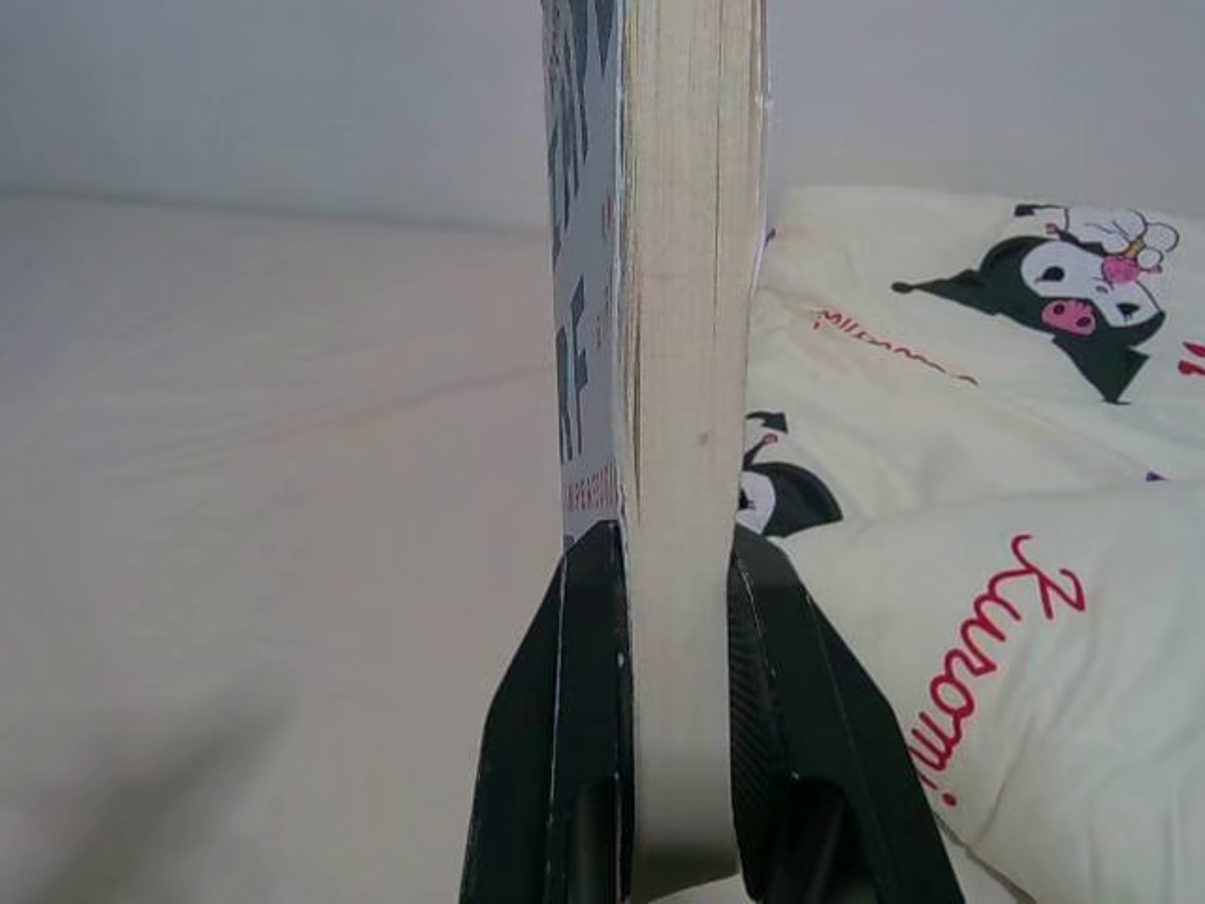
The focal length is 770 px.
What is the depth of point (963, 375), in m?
0.60
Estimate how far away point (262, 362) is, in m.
0.79
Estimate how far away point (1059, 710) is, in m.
0.35
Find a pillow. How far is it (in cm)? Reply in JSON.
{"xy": [1027, 631], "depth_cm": 37.7}
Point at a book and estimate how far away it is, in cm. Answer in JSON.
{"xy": [654, 83], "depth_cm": 8.4}
